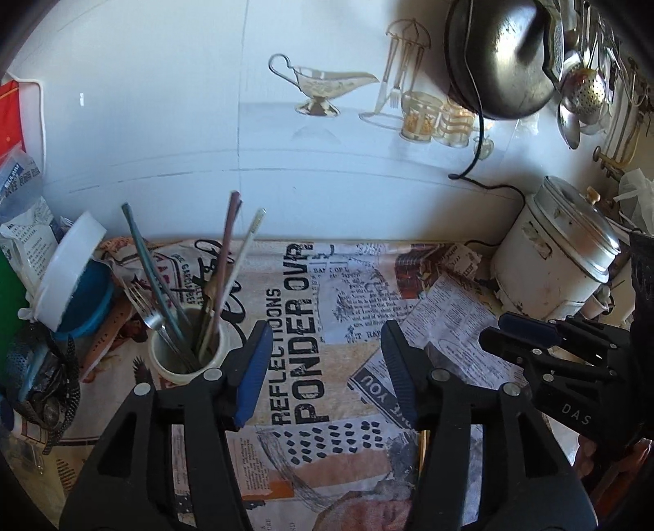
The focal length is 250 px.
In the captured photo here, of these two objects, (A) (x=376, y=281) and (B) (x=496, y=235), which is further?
(B) (x=496, y=235)

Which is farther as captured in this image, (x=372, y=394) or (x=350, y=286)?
(x=350, y=286)

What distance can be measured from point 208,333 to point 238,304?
12.9 centimetres

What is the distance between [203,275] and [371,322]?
0.288m

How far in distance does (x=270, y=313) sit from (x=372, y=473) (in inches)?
10.52

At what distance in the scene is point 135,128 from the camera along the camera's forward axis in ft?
0.733

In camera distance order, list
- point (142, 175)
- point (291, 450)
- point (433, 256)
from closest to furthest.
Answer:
point (291, 450)
point (142, 175)
point (433, 256)

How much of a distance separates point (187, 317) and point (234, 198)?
14.9 centimetres

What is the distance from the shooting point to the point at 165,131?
0.244 m

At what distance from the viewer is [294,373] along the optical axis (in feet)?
1.003

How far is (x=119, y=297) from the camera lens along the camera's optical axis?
0.291m

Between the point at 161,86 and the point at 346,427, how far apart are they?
0.481 meters

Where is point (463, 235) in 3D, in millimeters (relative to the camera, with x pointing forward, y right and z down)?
(482, 292, -58)

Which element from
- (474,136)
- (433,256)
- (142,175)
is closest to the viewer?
(142,175)

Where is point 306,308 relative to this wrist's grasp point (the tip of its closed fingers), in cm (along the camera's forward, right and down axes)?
(25.0, -3.3, 3.5)

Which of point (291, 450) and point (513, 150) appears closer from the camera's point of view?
point (291, 450)

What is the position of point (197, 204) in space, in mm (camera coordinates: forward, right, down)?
(335, -195, -87)

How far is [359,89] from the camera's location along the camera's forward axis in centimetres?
25.8

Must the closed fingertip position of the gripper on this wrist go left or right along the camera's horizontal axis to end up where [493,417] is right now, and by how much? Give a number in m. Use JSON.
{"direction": "right", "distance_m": 0.057}

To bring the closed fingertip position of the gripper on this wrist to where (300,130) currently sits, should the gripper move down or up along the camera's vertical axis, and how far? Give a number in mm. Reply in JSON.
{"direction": "up", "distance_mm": 205}

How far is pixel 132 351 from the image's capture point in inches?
10.61

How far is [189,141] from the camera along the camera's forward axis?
26.5 centimetres

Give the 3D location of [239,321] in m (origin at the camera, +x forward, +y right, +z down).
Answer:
(0.346, -0.129, 0.085)

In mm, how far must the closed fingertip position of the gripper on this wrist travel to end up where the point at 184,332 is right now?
199

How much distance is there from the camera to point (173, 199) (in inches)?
12.50

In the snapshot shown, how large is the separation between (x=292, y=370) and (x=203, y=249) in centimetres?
22.3

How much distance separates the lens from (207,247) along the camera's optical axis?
35.0cm
